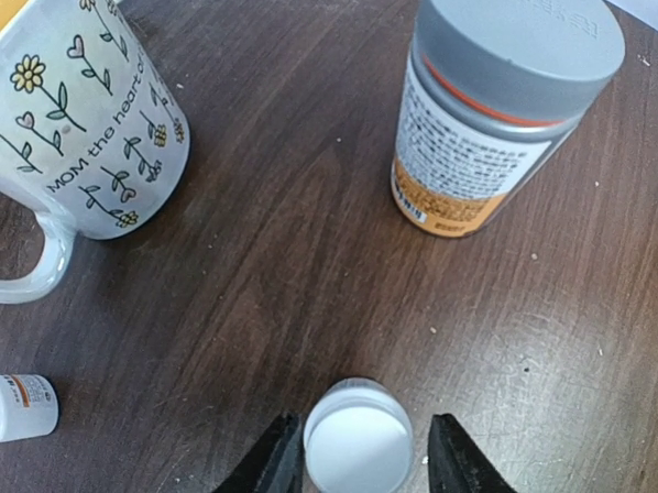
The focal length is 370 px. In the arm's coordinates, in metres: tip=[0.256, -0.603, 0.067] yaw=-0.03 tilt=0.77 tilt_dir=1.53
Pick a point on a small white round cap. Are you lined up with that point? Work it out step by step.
Small white round cap: pixel (360, 445)
Spot straight below the gripper: (366, 432)
Gap right in the picture ≈ -0.002 m
Gap up in the picture ≈ -0.002 m
Picture right, in the arm's axes = (cos(yaw), sin(yaw)) = (cos(-0.03), sin(-0.03)) = (1.000, -0.030)
Picture up, in the arm's axes = (-sin(yaw), cos(yaw)) = (0.030, 1.000)
Move = gap right * picture right + gap up * picture up = -0.002 * (1.000, -0.030) + (-0.002) * (0.030, 1.000) = (-0.002, -0.002) m
New position = tip + move = (0.256, -0.603) + (-0.002, -0.002) = (0.254, -0.605) m
Distance to move = sqrt((-0.002)^2 + (-0.002)^2) = 0.003 m
Lined up (within 0.02 m)? 0.003 < 0.02, so yes
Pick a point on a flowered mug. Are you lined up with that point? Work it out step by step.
Flowered mug: pixel (77, 130)
Spot straight below the gripper: (366, 432)
Gap right in the picture ≈ -0.097 m
Gap up in the picture ≈ 0.084 m
Picture right, in the arm's axes = (cos(yaw), sin(yaw)) = (cos(-0.03), sin(-0.03)) = (1.000, -0.030)
Picture up, in the arm's axes = (-sin(yaw), cos(yaw)) = (0.030, 1.000)
Move = gap right * picture right + gap up * picture up = -0.097 * (1.000, -0.030) + 0.084 * (0.030, 1.000) = (-0.094, 0.087) m
New position = tip + move = (0.256, -0.603) + (-0.094, 0.087) = (0.162, -0.516) m
Distance to move = sqrt((-0.094)^2 + 0.087^2) = 0.128 m
Lined up (within 0.02 m)? 0.128 >= 0.02, so no
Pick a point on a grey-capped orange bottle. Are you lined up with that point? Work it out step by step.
Grey-capped orange bottle: pixel (495, 109)
Spot straight below the gripper: (366, 432)
Gap right in the picture ≈ 0.028 m
Gap up in the picture ≈ 0.071 m
Picture right, in the arm's axes = (cos(yaw), sin(yaw)) = (cos(-0.03), sin(-0.03)) = (1.000, -0.030)
Picture up, in the arm's axes = (-sin(yaw), cos(yaw)) = (0.030, 1.000)
Move = gap right * picture right + gap up * picture up = 0.028 * (1.000, -0.030) + 0.071 * (0.030, 1.000) = (0.030, 0.070) m
New position = tip + move = (0.256, -0.603) + (0.030, 0.070) = (0.286, -0.533) m
Distance to move = sqrt(0.030^2 + 0.070^2) = 0.076 m
Lined up (within 0.02 m)? 0.076 >= 0.02, so no
